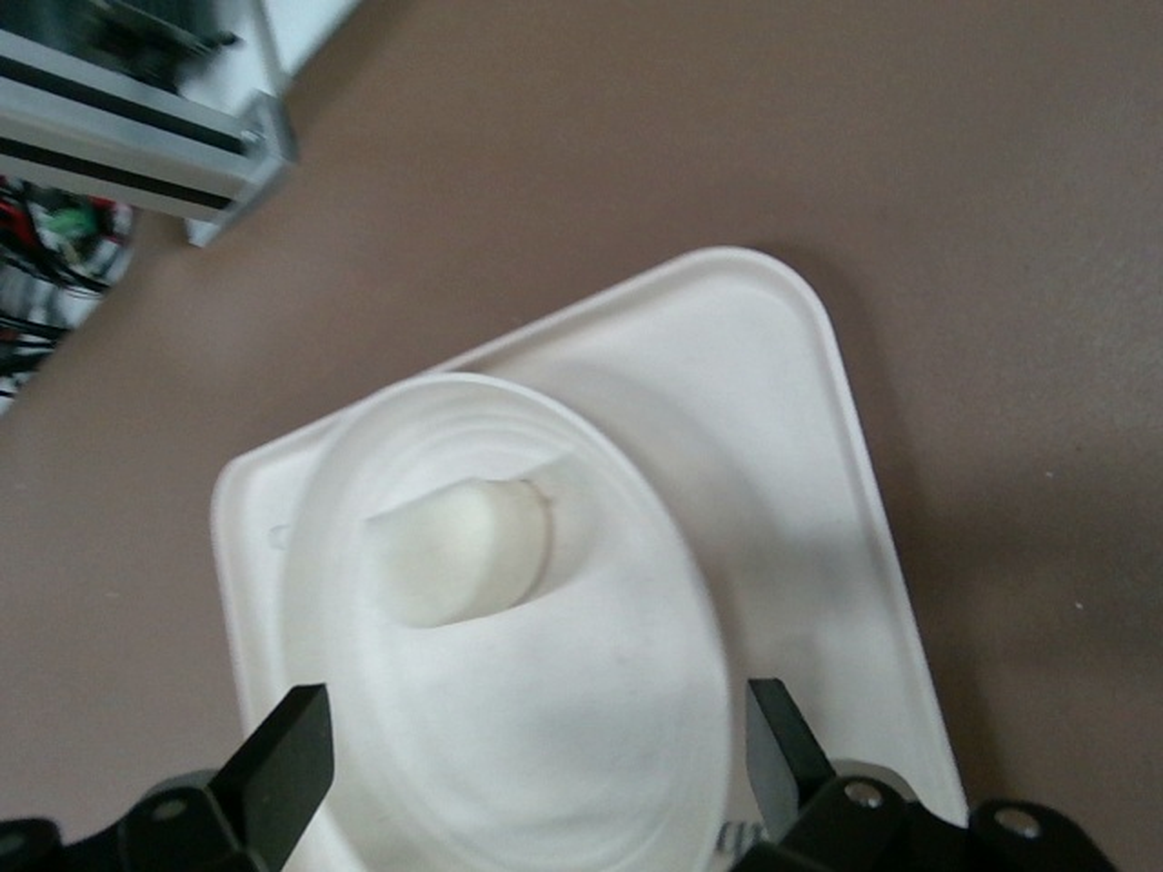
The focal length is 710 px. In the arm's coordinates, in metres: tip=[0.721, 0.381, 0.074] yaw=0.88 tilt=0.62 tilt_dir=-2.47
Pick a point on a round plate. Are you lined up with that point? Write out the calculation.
Round plate: pixel (618, 636)
Spot straight below the gripper: (680, 624)
Offset right in the image ≈ -0.023 m
Offset up in the image ≈ -0.007 m
Image right, in the arm's axes = (cos(yaw), sin(yaw)) = (cos(0.88), sin(0.88)) = (0.637, 0.771)
Image up, in the arm's axes = (-sin(yaw), cos(yaw)) = (-0.771, 0.637)
Move = offset right × image right + offset up × image up = -0.023 × (0.637, 0.771) + (-0.007) × (-0.771, 0.637) = (-0.009, -0.022) m
New position = tip + move = (0.721, 0.381) + (-0.009, -0.022) = (0.712, 0.359) m
Length of the move = √((-0.009)² + (-0.022)²) = 0.024 m
Lined up (within 0.02 m)? 0.024 ≥ 0.02, so no
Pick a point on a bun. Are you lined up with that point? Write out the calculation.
Bun: pixel (464, 545)
Spot straight below the gripper: (680, 624)
Offset right in the image ≈ -0.069 m
Offset up in the image ≈ 0.024 m
Image right, in the arm's axes = (cos(yaw), sin(yaw)) = (cos(0.88), sin(0.88)) = (0.637, 0.771)
Image up, in the arm's axes = (-sin(yaw), cos(yaw)) = (-0.771, 0.637)
Move = offset right × image right + offset up × image up = -0.069 × (0.637, 0.771) + 0.024 × (-0.771, 0.637) = (-0.062, -0.038) m
New position = tip + move = (0.721, 0.381) + (-0.062, -0.038) = (0.659, 0.343) m
Length of the move = √((-0.062)² + (-0.038)²) = 0.073 m
Lined up (within 0.02 m)? 0.073 ≥ 0.02, so no
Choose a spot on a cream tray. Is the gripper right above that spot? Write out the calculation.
Cream tray: pixel (818, 418)
Spot straight below the gripper: (680, 624)
Offset right in the image ≈ 0.045 m
Offset up in the image ≈ 0.065 m
Image right, in the arm's axes = (cos(yaw), sin(yaw)) = (cos(0.88), sin(0.88)) = (0.637, 0.771)
Image up, in the arm's axes = (-sin(yaw), cos(yaw)) = (-0.771, 0.637)
Move = offset right × image right + offset up × image up = 0.045 × (0.637, 0.771) + 0.065 × (-0.771, 0.637) = (-0.021, 0.076) m
New position = tip + move = (0.721, 0.381) + (-0.021, 0.076) = (0.700, 0.457) m
Length of the move = √((-0.021)² + 0.076²) = 0.079 m
Lined up (within 0.02 m)? 0.079 ≥ 0.02, so no
